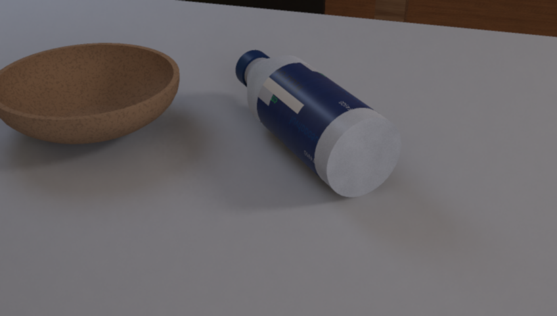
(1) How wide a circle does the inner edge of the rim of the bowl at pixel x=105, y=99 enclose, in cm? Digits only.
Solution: 13.0
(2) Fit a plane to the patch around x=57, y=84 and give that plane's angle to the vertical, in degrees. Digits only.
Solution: 52
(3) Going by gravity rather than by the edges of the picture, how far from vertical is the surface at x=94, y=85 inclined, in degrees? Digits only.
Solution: 60
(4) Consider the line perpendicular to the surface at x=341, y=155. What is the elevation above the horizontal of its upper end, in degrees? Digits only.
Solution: 0
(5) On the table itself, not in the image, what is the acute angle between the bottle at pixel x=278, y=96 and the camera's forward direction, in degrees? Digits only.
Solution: 28
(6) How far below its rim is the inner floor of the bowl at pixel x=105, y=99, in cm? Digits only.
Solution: 3.7
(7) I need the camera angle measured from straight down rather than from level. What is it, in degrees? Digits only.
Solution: 59
